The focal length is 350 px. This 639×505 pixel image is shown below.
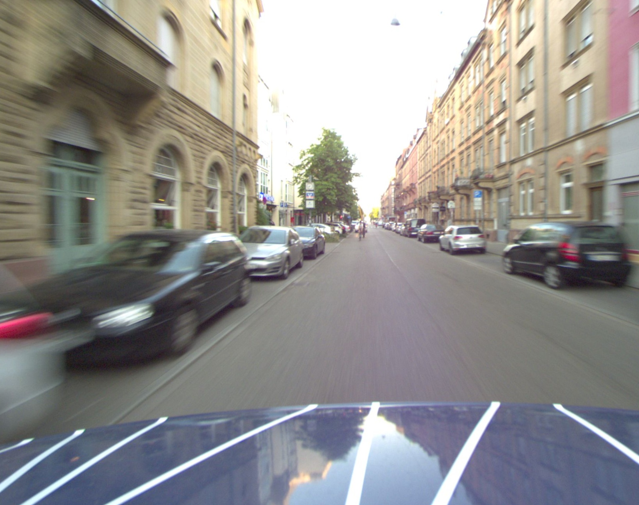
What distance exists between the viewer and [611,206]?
11358 millimetres

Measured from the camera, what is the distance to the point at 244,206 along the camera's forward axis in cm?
1906

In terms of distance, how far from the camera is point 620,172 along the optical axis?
1075 cm

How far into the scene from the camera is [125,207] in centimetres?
959

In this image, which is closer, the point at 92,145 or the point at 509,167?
the point at 92,145

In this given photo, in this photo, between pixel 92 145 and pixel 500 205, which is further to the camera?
pixel 500 205

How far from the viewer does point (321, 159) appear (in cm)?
3481

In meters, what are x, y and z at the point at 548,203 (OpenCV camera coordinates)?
(11.40, -2.43, 15.85)

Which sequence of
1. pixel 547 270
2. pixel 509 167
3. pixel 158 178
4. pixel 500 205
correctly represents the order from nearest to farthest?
pixel 547 270 → pixel 158 178 → pixel 509 167 → pixel 500 205

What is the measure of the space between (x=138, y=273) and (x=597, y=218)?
15.8 m

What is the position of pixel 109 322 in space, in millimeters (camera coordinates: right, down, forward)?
(-2012, 668, 3970)

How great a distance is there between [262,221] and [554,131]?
15475 mm

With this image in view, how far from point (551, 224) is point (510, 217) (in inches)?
178

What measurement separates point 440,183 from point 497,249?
2498cm

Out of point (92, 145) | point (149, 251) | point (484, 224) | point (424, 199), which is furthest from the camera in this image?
point (424, 199)

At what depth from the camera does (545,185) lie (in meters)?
15.9

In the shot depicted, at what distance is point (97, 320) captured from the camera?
4.04m

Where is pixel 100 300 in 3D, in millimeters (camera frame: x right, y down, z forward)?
(-2318, 496, 4383)

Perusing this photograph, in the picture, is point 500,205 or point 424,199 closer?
point 500,205

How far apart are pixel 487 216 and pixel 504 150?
5242mm

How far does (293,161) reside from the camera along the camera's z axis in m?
47.6

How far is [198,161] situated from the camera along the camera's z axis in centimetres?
1310

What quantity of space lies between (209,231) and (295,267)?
14.3 ft
